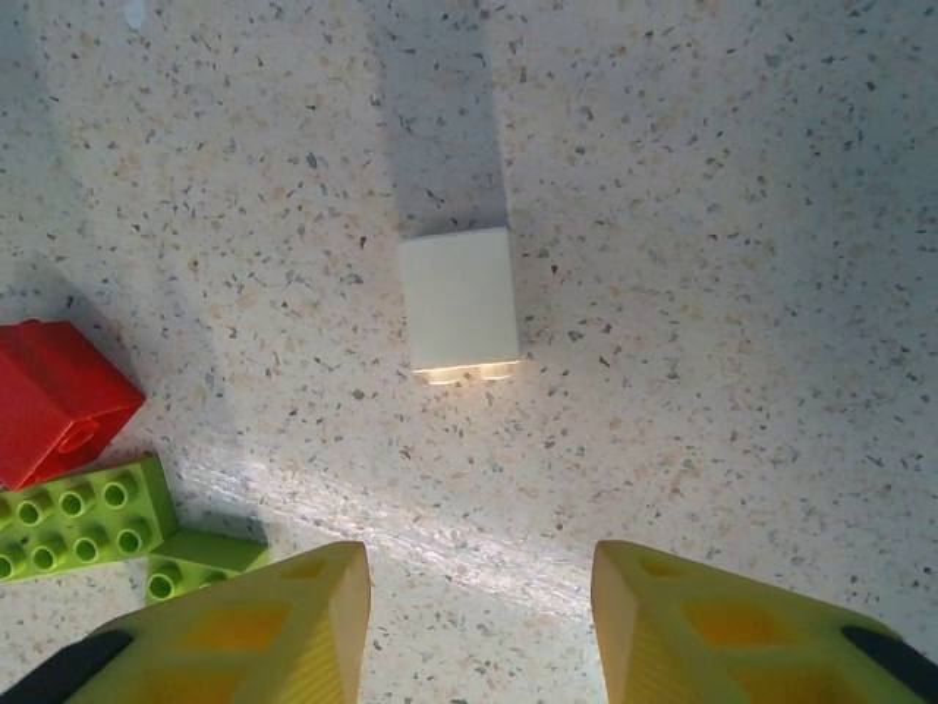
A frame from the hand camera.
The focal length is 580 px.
**Question:** Which way in the image should the red lego at (59, 396) be dragged so it ends up nearer the white lego at (459, 301), left or right?
[A] right
[B] left
**Answer:** [A]

**Question:** If the image were mirrored left-to-right, which side would the white lego at (459, 301) be on relative to the red lego at (59, 396), right or left?
[A] left
[B] right
**Answer:** [A]

